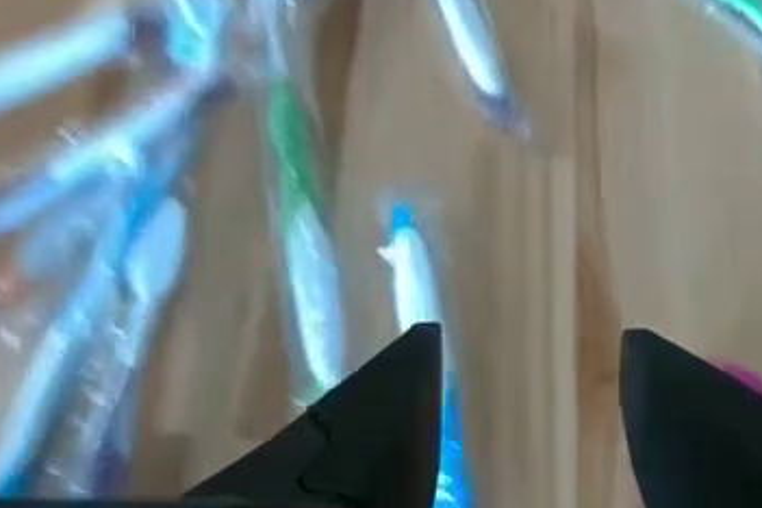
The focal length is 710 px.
how far is the blue-and-white toothbrush @ <407, 250> in front of gripper along the direction its pointing
12.2 cm

For alignment with the blue-and-white toothbrush @ <407, 250>, is a rightward move of the end effector required? Reply YES or NO.
NO

